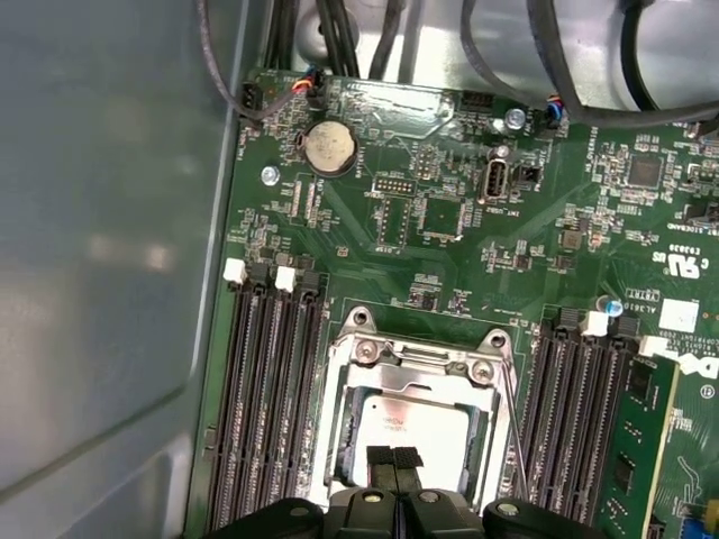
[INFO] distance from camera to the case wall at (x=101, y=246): 11.8 centimetres
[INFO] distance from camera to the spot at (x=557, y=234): 17.4 centimetres
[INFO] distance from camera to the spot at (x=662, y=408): 14.4 centimetres
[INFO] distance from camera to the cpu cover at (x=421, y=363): 17.5 centimetres
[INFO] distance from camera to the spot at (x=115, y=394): 13.3 centimetres
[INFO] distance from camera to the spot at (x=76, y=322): 11.3 centimetres
